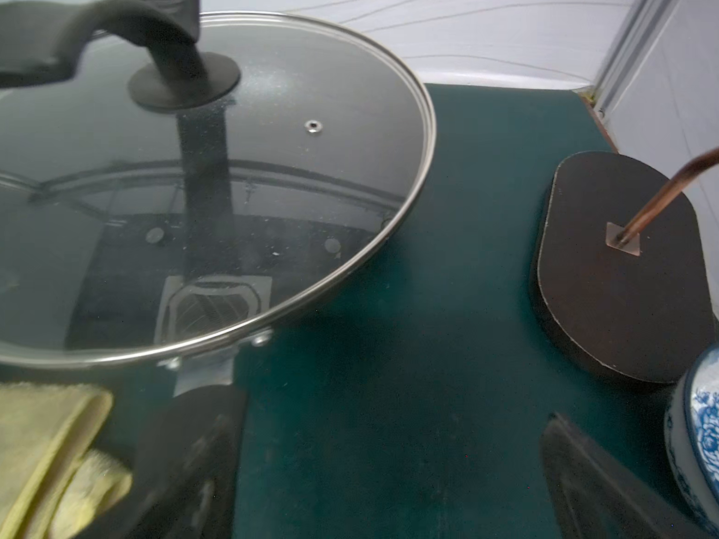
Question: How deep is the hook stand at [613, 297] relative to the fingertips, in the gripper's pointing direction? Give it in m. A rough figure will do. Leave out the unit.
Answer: 0.12

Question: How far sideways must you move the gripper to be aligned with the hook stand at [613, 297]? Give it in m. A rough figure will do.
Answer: 0.16 right

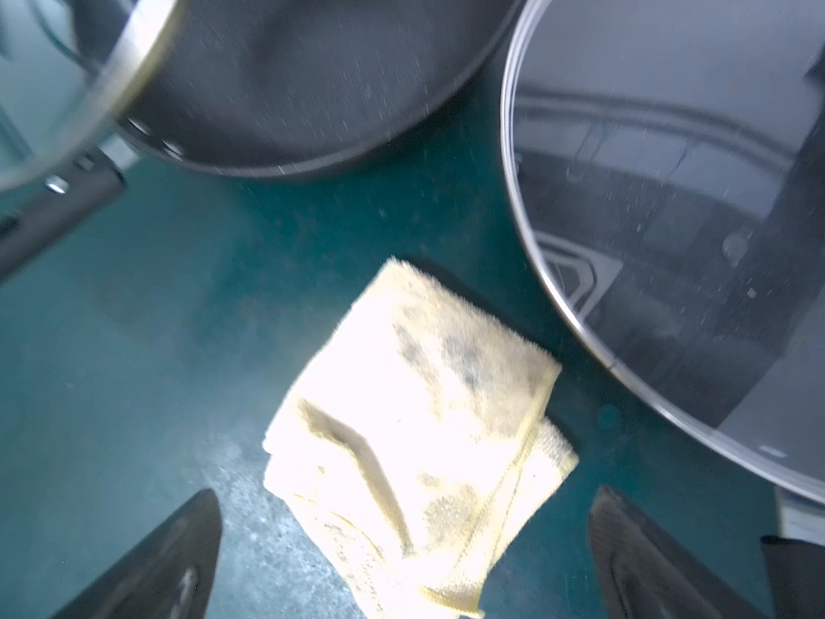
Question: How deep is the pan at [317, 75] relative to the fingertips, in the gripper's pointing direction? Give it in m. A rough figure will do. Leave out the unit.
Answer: 0.28

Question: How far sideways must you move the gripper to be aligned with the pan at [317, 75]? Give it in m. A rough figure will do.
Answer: 0.07 left

